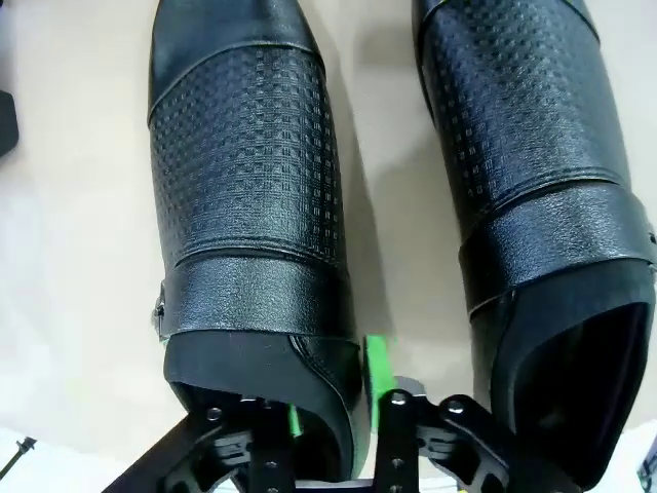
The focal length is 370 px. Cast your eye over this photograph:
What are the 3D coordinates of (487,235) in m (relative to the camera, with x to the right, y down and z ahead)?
(0.047, -0.005, 0.105)

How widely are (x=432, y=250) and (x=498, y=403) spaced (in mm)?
98

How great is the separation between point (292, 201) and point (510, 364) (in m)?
0.08

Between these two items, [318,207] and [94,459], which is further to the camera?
[94,459]

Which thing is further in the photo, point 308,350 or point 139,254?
point 139,254

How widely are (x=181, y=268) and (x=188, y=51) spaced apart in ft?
0.28

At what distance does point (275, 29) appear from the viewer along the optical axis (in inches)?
4.76

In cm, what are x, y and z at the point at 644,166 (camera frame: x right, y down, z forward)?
(17.1, -4.7, 14.6)

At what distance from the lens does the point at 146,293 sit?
22.0 cm

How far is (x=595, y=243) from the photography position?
0.262 feet

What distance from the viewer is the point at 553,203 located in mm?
88

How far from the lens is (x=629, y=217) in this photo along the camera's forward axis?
0.271 ft

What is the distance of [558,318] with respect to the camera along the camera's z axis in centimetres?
8.4

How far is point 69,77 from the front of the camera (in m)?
0.17

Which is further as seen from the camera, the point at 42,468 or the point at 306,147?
the point at 42,468

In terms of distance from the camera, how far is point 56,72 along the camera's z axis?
0.555ft

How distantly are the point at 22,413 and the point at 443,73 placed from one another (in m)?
0.57

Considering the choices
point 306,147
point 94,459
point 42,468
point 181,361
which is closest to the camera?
point 181,361

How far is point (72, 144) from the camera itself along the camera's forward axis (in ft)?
0.61

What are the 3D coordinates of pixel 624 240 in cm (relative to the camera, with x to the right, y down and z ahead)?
(8.1, -0.4, 7.9)

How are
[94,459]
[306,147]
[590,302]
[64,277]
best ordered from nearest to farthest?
[590,302], [306,147], [64,277], [94,459]

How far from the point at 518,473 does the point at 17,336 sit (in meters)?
0.41

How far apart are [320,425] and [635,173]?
0.647ft
